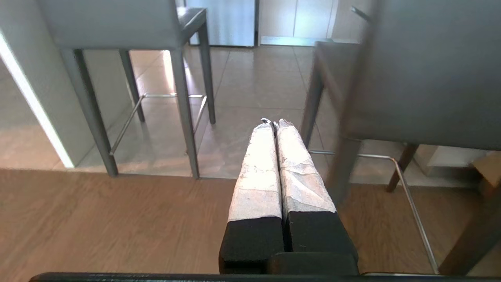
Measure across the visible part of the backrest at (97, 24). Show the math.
Real size ≈ 35.8 cm
Opposite edges: (47, 24), (179, 24)
Apparent size = 179 - 47 = 132 px
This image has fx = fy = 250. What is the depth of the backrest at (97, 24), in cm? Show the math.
Distance = focal length * real size / apparent size = 250 * 35.8 / 132 = 67.8 cm
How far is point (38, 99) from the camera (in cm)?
87.7
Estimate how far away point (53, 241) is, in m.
0.81
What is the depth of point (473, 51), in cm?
31.2
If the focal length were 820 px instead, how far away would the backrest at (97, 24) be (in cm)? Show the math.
Distance = focal length * real size / apparent size = 820 * 35.8 / 132 = 222.4 cm
